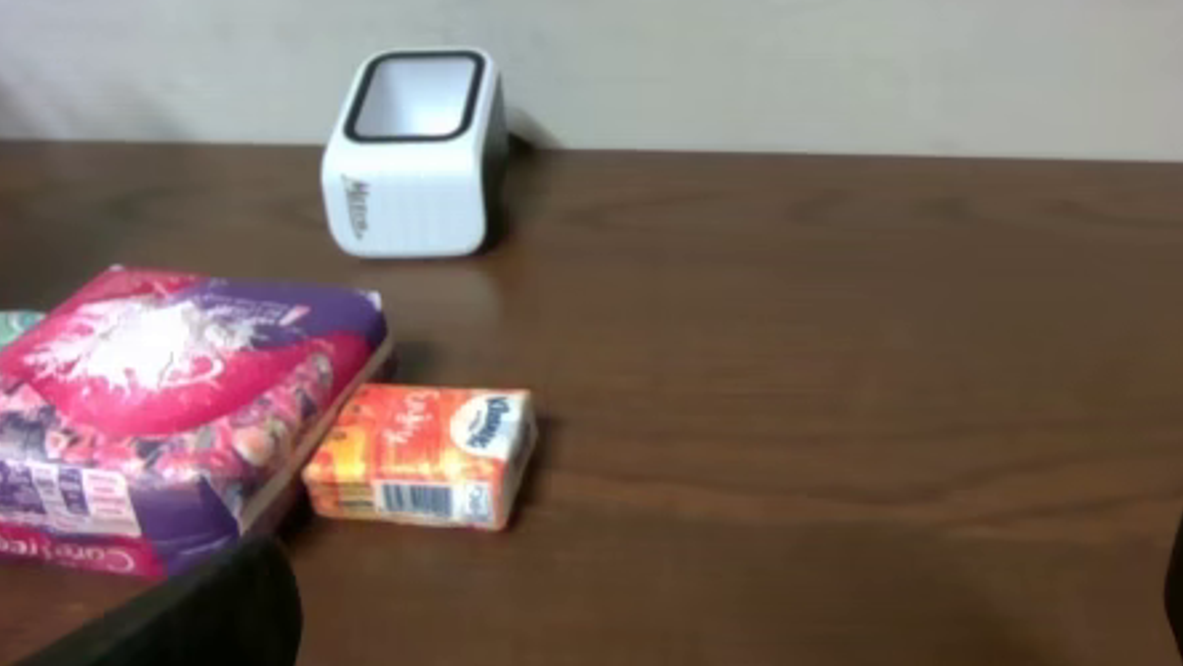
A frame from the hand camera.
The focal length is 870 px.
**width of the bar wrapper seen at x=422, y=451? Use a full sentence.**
The estimated width of the bar wrapper seen at x=422, y=451 is 0.050 m.

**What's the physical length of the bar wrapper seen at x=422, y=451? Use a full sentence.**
Lengthwise, the bar wrapper seen at x=422, y=451 comes in at around 0.075 m.

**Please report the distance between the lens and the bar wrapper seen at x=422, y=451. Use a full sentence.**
From the lens, the bar wrapper seen at x=422, y=451 is about 0.306 m away.

